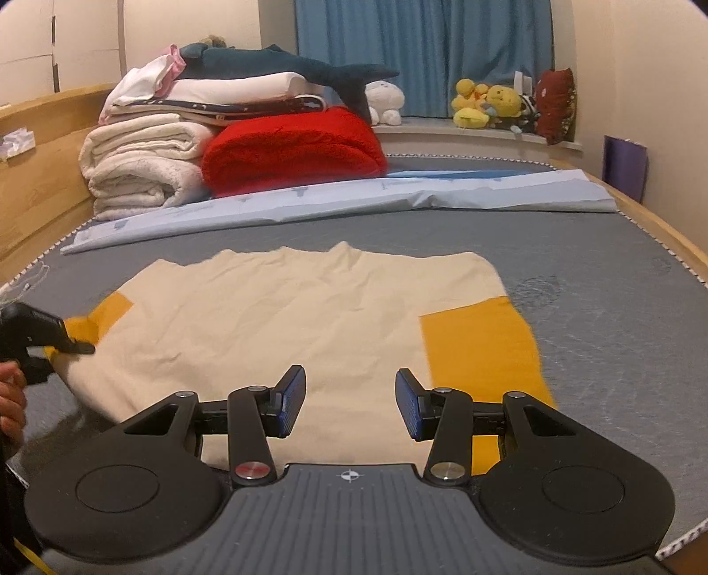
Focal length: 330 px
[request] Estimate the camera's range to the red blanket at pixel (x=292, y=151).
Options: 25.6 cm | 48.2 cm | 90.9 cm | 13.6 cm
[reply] 90.9 cm
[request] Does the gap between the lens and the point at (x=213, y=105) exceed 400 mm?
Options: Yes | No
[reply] Yes
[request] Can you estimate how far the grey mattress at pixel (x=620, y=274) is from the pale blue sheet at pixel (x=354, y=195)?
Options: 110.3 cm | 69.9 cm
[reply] 69.9 cm
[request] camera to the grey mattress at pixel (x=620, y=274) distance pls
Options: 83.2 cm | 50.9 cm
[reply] 50.9 cm
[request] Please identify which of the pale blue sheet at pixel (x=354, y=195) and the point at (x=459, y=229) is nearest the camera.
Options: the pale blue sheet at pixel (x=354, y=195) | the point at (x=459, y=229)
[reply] the point at (x=459, y=229)
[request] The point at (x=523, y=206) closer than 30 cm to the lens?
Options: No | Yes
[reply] No
